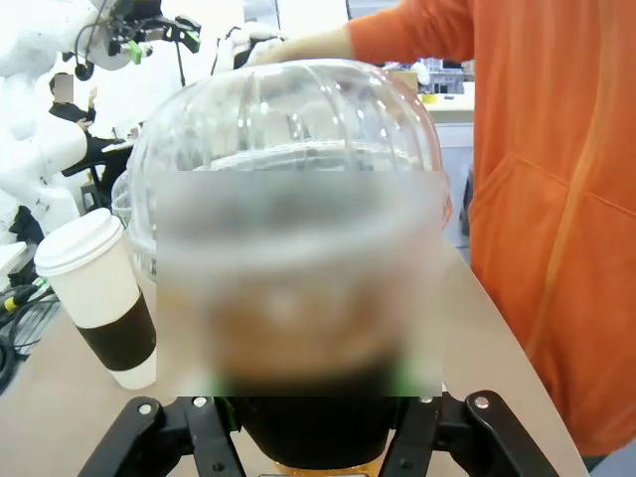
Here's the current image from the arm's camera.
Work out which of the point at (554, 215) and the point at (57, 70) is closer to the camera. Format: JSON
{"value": "point at (554, 215)"}
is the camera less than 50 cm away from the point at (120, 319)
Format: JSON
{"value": true}
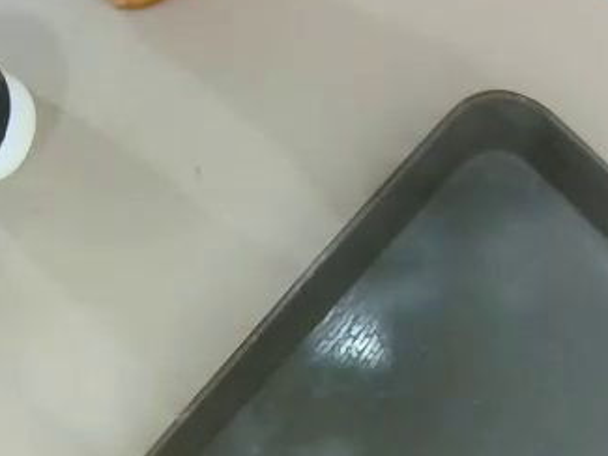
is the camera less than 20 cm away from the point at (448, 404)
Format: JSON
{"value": false}
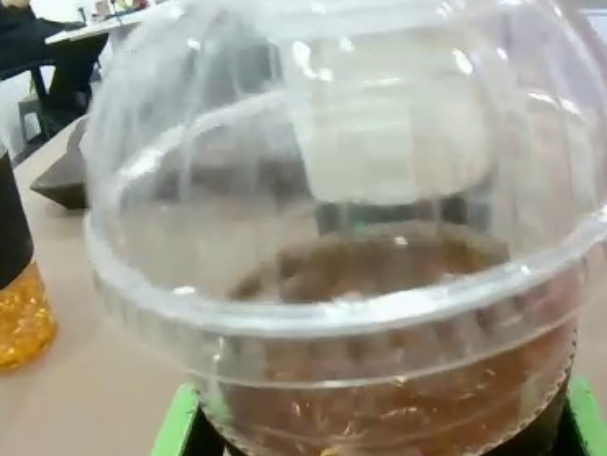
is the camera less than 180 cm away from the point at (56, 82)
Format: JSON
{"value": false}
